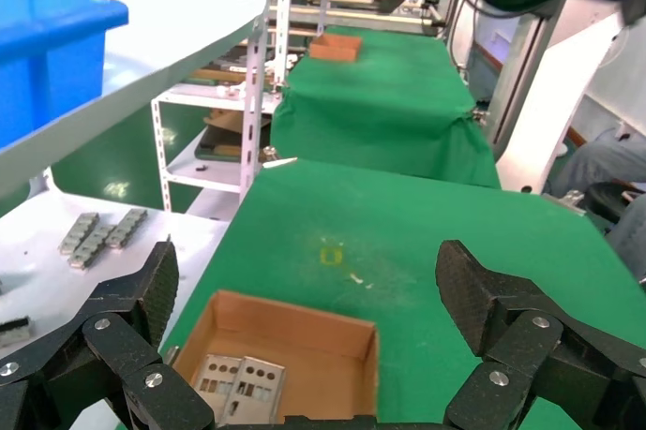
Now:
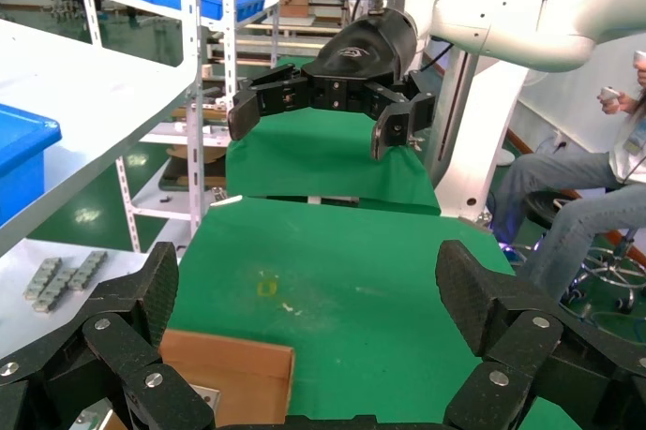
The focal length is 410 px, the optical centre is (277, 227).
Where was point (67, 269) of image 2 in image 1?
[105, 225]
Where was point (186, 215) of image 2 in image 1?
[223, 185]
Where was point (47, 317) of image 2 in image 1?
[83, 274]
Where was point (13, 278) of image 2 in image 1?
[47, 231]
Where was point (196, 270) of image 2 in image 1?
[250, 231]
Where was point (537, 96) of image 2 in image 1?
[600, 83]
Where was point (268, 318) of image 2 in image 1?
[335, 289]
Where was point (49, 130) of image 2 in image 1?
[116, 7]
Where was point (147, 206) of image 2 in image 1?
[183, 173]
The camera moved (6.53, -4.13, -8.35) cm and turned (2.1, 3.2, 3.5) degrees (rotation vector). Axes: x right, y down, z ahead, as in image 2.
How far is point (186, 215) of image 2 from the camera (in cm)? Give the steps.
Match in image 1: (223, 185)
Lens distortion: small
Corrected for the turn = (223, 185) rotated by (-2.1, -3.2, -3.5) degrees = (198, 204)
Disparity in x = 198 - 186 = 12 px
Pixels from centre = 198 - 277 = -79 px
Depth = (focal length * move right - pixels from centre * move ahead) / disparity = (410 * 6.53 - (-79) * (-8.35)) / 12 = (2677.3 - 659.65) / 12 = 2017.65 / 12 = 168.1 cm
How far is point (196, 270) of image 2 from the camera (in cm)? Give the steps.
Match in image 1: (250, 231)
Lens distortion: small
Corrected for the turn = (250, 231) rotated by (-2.1, -3.2, -3.5) degrees = (228, 248)
Disparity in x = 228 - 196 = 32 px
Pixels from centre = 228 - 277 = -49 px
Depth = (focal length * move right - pixels from centre * move ahead) / disparity = (410 * 6.53 - (-49) * (-8.35)) / 32 = (2677.3 - 409.15) / 32 = 2268.15 / 32 = 70.9 cm
